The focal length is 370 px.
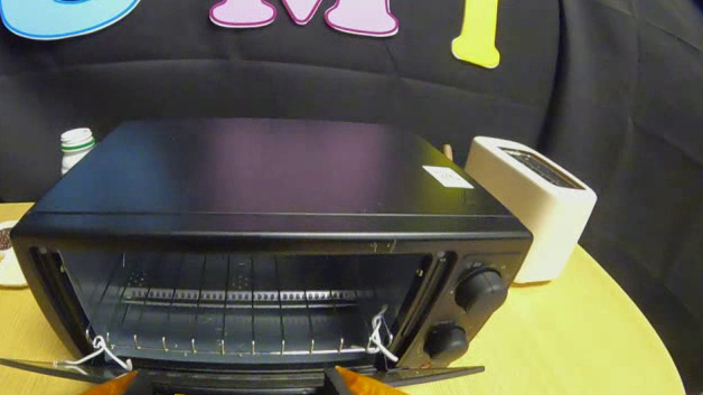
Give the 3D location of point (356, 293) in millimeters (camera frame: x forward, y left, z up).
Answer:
(331, -8, -101)

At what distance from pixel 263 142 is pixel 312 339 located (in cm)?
18.8

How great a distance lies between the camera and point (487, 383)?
30.7 cm

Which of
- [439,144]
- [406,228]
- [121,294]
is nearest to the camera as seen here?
[406,228]

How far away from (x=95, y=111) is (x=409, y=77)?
0.613 metres

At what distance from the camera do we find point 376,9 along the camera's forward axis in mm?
628

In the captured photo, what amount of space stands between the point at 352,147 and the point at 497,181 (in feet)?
0.950

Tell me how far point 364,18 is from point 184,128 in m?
0.496

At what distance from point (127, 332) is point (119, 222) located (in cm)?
16.2

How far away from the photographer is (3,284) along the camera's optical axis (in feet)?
0.868

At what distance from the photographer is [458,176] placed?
28.2cm

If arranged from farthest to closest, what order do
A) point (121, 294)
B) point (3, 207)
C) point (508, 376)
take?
point (3, 207) > point (508, 376) > point (121, 294)

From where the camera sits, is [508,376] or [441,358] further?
[508,376]

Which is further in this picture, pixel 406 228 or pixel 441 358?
pixel 441 358

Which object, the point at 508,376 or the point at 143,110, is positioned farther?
the point at 143,110

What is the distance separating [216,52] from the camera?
56.6 cm

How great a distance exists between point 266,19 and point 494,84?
1.790 ft

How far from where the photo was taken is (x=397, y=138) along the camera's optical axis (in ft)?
1.131

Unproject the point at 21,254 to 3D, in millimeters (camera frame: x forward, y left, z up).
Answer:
(135, 172, -32)

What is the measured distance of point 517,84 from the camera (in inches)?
32.92

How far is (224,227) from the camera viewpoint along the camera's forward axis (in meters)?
0.165

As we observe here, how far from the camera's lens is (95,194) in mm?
172

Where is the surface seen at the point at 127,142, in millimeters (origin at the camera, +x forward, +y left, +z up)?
(253, 176, 56)
